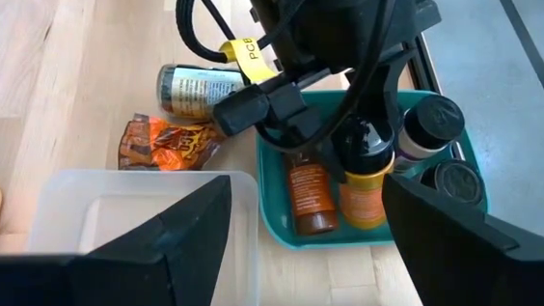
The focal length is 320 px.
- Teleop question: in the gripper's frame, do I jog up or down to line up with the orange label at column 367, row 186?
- Down.
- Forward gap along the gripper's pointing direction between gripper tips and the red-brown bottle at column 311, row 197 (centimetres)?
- 17.1 cm.
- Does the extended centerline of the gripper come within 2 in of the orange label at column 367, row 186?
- No.
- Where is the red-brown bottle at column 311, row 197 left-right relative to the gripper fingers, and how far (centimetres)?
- 2.6 cm to the right.
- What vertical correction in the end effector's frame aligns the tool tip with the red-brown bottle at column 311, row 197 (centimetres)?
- 10.6 cm down.
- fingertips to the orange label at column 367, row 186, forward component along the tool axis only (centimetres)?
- 12.4 cm.
